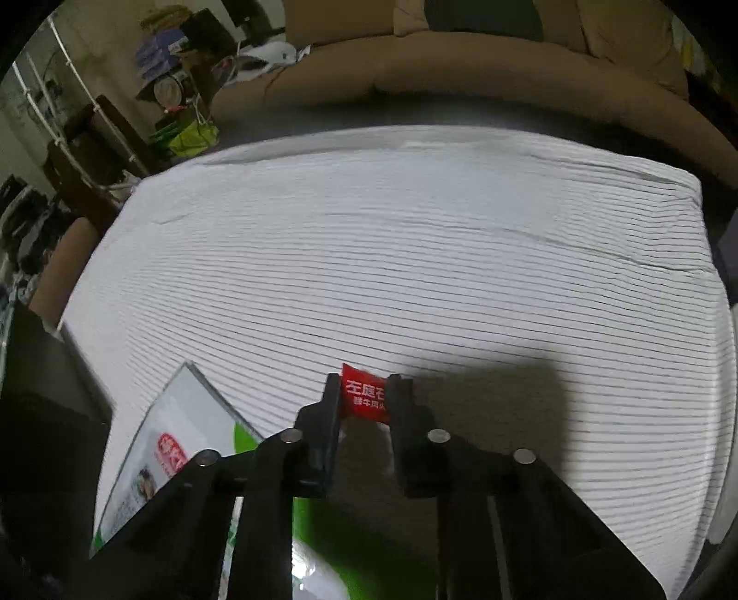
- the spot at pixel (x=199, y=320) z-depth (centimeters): 19.2
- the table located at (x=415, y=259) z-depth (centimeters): 16.9
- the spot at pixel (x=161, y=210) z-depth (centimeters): 30.8
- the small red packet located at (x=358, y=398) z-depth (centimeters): 11.4
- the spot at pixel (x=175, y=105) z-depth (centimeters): 99.2
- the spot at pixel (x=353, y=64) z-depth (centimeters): 54.2
